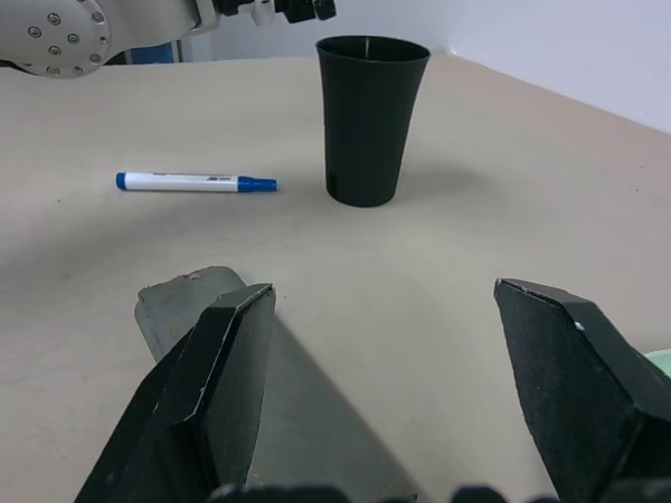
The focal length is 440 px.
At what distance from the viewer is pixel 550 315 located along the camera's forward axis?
0.074m

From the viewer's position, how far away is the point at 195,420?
0.057 metres

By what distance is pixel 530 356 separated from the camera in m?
0.081

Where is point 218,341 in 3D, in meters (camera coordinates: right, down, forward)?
(-0.018, 0.014, 0.067)

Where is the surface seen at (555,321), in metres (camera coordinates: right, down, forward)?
(0.037, 0.012, 0.073)

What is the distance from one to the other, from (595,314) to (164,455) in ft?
0.219

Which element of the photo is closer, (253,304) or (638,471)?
(638,471)

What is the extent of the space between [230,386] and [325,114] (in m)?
0.229

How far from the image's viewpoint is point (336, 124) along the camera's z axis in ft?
0.860

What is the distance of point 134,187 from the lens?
0.288m

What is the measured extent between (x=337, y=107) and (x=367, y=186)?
2.09 inches

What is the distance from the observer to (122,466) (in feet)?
0.173

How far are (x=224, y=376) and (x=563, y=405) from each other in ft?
0.176

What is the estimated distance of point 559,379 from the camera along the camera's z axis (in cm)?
7.1

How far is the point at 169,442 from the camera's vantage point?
55 mm

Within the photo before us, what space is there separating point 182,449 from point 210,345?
15 millimetres

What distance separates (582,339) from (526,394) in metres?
0.022

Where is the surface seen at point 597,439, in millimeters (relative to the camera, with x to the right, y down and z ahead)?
(38, 27, 62)

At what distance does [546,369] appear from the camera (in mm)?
75
